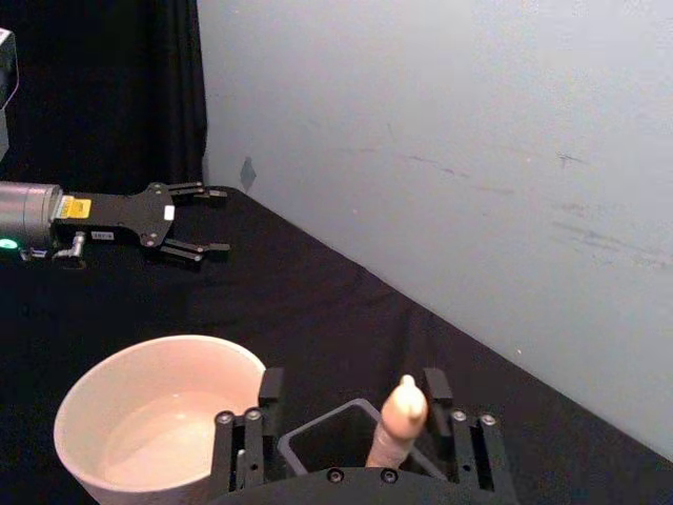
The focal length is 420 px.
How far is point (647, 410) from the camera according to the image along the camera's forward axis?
35.8 centimetres

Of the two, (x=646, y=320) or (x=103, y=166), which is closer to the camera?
(x=646, y=320)

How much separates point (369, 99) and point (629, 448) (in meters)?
0.463

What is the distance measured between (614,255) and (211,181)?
88.3cm

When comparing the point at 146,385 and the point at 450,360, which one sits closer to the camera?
the point at 146,385

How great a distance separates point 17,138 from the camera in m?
0.804

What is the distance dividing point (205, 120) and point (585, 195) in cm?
84.6

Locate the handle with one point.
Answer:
(400, 420)

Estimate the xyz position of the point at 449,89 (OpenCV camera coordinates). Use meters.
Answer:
(0.125, -0.177, 0.447)

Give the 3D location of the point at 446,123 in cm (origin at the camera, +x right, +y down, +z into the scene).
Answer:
(12.4, -14.4, 45.8)

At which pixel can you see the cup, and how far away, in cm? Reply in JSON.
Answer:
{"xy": [159, 422], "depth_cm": 31.3}

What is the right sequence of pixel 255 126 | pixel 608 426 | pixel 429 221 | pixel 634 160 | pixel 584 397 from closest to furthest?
pixel 634 160
pixel 608 426
pixel 584 397
pixel 429 221
pixel 255 126

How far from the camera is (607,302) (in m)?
0.366

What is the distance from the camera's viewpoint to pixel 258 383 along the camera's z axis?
0.296 m

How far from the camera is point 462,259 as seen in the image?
1.580 feet

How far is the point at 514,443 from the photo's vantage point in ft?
1.157

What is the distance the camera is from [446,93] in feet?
1.477

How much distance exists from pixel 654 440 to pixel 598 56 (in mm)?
330

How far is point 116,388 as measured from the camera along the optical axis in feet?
0.974
